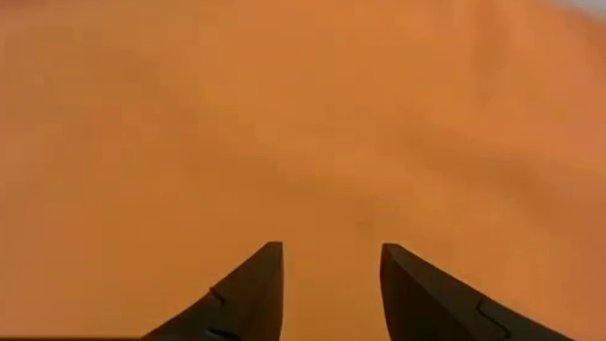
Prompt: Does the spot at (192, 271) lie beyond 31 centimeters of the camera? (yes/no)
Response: No

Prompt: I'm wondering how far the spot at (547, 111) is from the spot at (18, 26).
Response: 26.6 centimeters

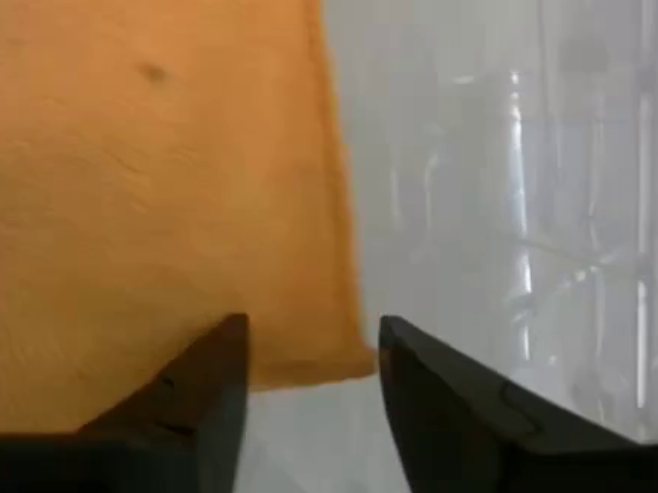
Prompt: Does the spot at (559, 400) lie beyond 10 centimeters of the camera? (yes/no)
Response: Yes

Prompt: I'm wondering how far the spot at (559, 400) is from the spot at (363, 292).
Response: 12.1 centimeters

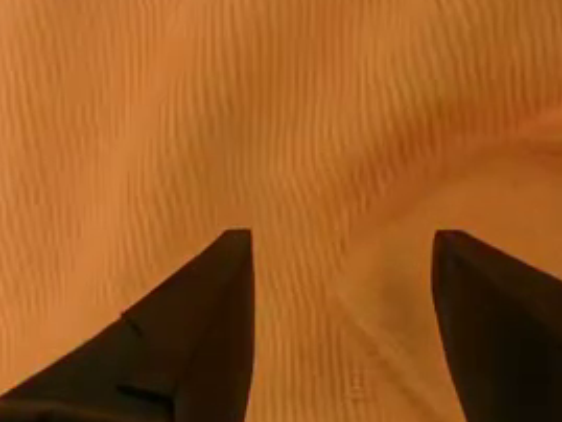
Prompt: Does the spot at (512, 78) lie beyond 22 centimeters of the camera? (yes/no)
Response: No

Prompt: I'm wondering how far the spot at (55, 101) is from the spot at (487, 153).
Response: 9.0 centimeters

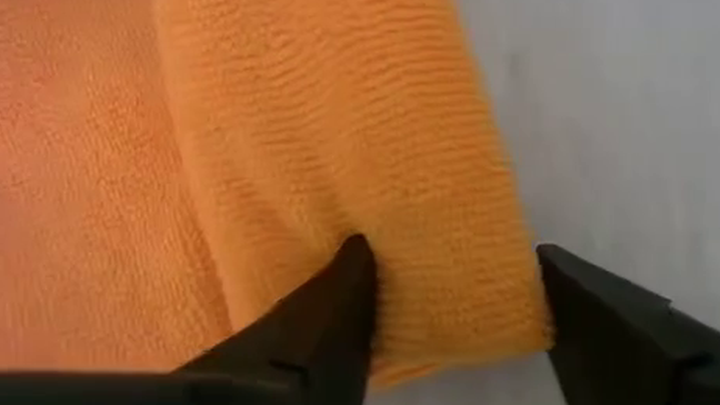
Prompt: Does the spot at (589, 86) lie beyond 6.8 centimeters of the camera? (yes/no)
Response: Yes

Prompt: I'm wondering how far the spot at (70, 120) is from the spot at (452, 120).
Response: 9.5 centimeters

